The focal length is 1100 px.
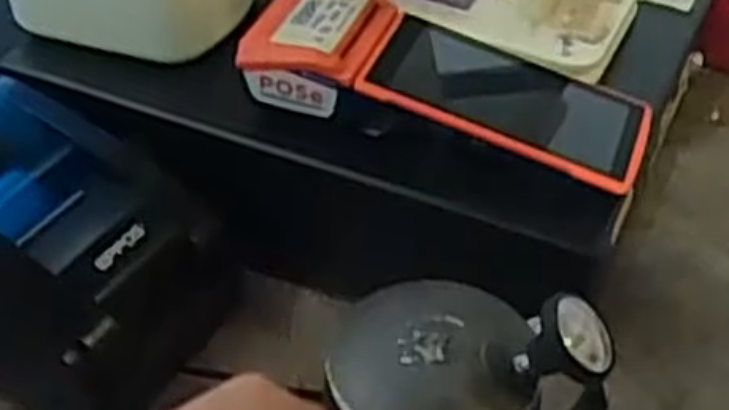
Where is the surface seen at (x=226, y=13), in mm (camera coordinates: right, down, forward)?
(-77, -107, 630)

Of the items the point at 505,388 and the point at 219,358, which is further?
the point at 219,358

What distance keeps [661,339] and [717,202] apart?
0.478ft

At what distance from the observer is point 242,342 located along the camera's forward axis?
2.001ft

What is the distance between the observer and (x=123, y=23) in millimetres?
626

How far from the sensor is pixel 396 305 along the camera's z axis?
18.43 inches

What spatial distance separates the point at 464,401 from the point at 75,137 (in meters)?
0.279

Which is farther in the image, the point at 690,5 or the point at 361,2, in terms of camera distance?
the point at 690,5

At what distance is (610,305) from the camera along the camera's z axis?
25.17 inches

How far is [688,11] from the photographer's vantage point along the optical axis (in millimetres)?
729

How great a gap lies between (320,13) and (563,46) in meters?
0.153

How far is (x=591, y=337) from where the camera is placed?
1.403ft

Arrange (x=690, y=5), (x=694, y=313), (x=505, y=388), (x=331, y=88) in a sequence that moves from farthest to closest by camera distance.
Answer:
(x=690, y=5), (x=694, y=313), (x=331, y=88), (x=505, y=388)

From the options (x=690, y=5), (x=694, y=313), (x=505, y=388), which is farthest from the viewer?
(x=690, y=5)

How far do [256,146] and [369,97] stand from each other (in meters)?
0.072

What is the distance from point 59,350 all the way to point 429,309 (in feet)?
0.639

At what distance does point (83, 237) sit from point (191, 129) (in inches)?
3.23

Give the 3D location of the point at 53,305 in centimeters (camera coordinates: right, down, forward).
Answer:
(-15.0, 4.9, 54.6)

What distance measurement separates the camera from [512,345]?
17.73 inches

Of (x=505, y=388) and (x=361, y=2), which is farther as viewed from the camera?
(x=361, y=2)

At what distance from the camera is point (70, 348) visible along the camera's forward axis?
0.542 metres

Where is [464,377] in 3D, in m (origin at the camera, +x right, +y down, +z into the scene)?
(0.040, 0.069, 0.436)

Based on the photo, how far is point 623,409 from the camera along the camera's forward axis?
1.918ft
